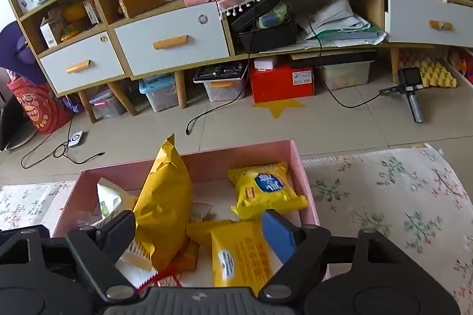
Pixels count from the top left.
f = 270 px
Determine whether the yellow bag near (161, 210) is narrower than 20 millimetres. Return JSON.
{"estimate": false}
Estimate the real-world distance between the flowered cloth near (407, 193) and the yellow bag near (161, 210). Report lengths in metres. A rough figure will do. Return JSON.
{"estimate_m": 0.25}
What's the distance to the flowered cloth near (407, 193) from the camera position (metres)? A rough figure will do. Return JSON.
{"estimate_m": 0.21}
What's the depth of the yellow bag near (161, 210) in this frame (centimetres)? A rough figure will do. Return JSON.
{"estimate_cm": 21}
